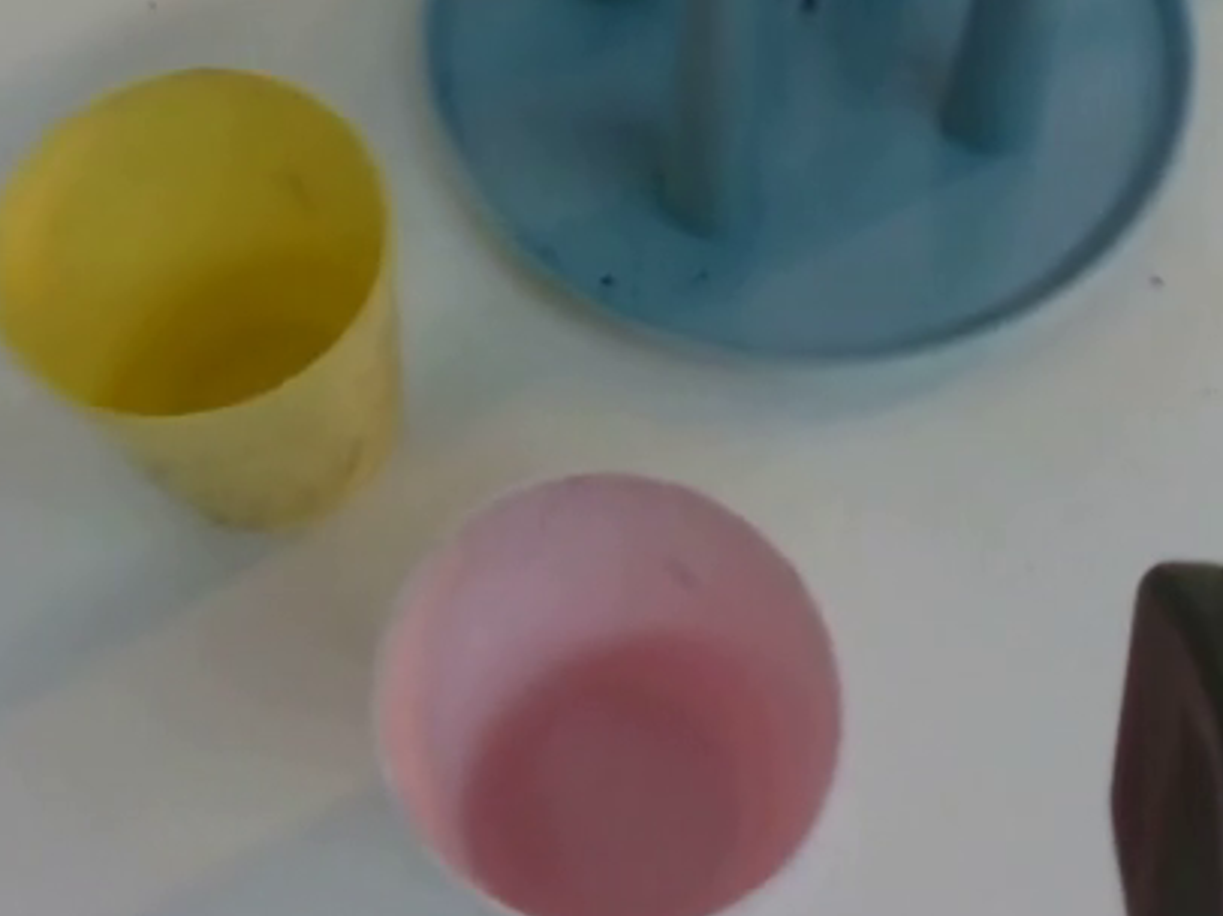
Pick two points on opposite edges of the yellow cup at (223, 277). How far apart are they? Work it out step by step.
Physical span ≈ 9.5 cm
Endpoints: (51, 132), (396, 423)
Span in pixels = √((396 − 51)² + (423 − 132)²) = 451 px
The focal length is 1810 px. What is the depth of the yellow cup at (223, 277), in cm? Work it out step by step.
Depth = focal length × physical span ÷ span in pixels = 1810 × 9.5 ÷ 451 = 38.1 cm
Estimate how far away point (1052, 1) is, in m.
0.40
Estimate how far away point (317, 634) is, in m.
0.40
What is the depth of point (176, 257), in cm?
39.7
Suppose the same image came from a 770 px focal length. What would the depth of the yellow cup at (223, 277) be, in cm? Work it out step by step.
Depth = focal length × physical span ÷ span in pixels = 770 × 9.5 ÷ 451 = 16.2 cm
